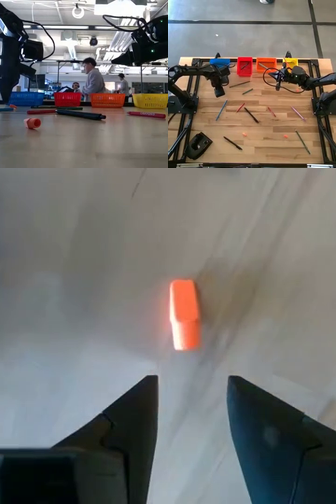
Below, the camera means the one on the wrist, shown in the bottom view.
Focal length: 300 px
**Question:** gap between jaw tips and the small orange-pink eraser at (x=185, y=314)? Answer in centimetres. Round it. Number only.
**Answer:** 3

